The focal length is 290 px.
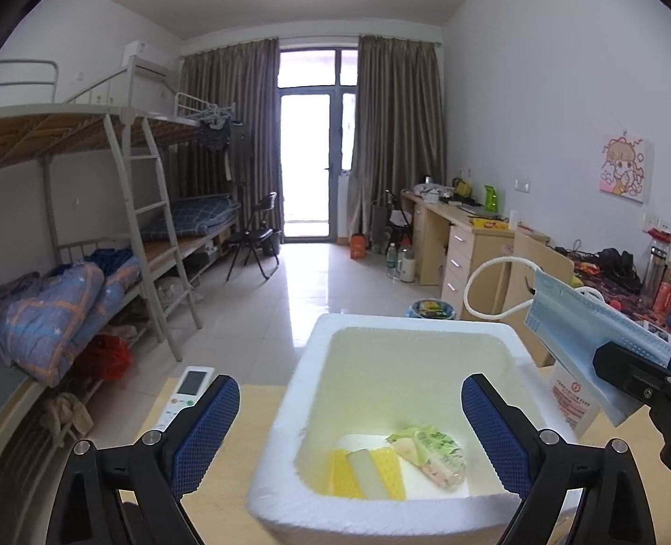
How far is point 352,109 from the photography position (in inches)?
122.21

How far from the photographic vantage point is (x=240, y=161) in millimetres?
2960

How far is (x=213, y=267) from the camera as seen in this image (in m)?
2.88

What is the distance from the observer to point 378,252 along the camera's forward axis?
10.681ft

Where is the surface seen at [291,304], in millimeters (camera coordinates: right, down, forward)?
(-330, 239, 2136)

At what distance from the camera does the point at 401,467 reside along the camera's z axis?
22.5 cm

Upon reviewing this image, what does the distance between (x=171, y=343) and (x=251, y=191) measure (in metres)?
2.32

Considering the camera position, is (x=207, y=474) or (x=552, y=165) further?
(x=552, y=165)

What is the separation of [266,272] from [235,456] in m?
2.52

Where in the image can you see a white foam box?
(301, 442)

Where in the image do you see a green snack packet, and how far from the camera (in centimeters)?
(434,456), 20.9 centimeters

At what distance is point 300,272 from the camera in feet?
9.00

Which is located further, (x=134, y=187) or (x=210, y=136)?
(x=134, y=187)

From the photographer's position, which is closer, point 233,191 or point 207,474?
point 207,474

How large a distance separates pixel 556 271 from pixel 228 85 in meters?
3.70

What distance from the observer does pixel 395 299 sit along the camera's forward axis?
2.23 meters

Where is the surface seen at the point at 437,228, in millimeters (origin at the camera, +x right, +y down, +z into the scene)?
(835, -373, 2236)

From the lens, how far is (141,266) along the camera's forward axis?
1.29 meters

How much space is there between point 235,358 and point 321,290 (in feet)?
3.38

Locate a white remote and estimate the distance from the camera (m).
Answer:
(187, 395), 0.316 m

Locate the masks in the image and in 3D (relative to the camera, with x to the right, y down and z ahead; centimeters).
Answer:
(576, 321), at (11.8, 2.1, 10.2)
